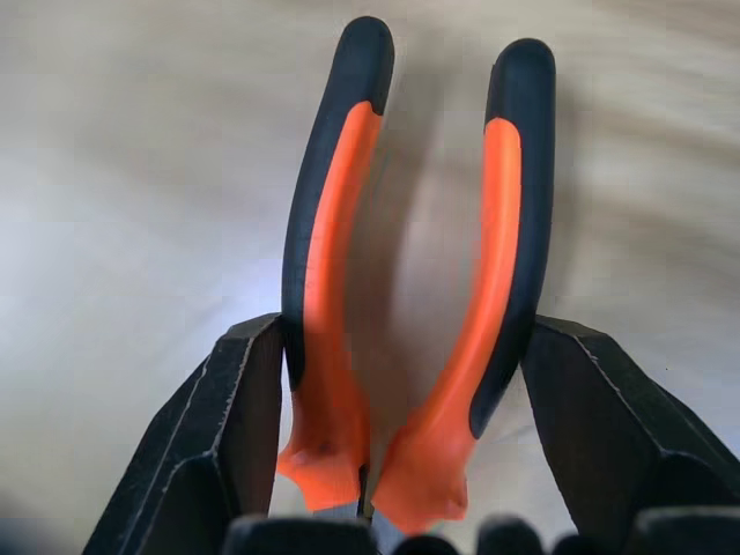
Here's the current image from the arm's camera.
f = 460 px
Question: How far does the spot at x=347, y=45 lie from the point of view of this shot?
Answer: 9.5 centimeters.

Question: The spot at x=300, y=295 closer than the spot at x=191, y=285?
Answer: Yes.

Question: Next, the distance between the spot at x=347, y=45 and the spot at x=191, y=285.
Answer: 7.7 centimeters.

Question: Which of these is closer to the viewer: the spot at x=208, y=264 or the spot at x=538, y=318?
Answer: The spot at x=538, y=318.

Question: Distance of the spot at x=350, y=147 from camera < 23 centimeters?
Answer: Yes.

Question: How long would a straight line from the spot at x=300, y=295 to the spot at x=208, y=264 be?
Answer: 5.0 centimeters.

